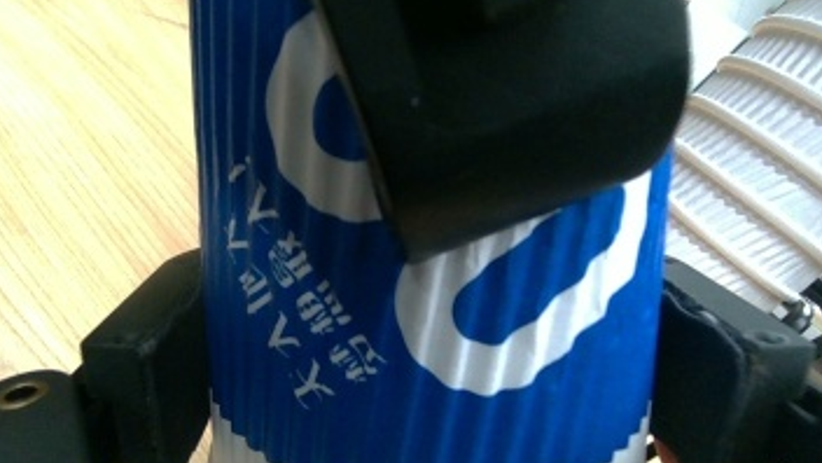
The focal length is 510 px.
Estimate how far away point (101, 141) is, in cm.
22.8
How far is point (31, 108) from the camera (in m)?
0.216
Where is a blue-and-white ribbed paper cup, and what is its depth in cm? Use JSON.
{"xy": [433, 384], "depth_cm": 5.2}
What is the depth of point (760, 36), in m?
0.172
